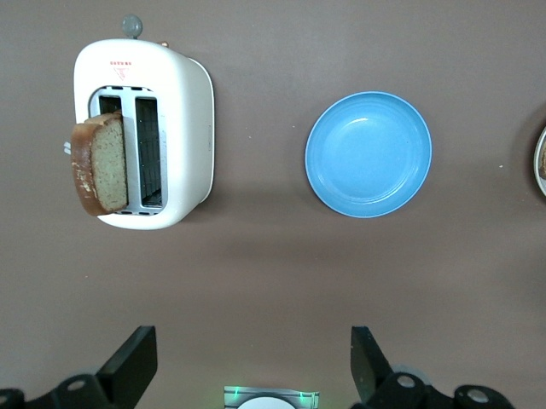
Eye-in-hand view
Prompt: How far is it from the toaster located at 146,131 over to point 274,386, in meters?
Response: They're about 0.553 meters apart.

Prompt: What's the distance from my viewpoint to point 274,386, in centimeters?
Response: Depth: 67.0 centimeters.

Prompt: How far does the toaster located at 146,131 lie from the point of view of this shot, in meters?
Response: It's about 0.402 meters away.

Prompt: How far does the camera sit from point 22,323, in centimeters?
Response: 64.3 centimeters, roughly.

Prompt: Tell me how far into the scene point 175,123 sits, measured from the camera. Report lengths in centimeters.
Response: The depth is 37.6 centimeters.

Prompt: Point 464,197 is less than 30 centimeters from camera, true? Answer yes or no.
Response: No.

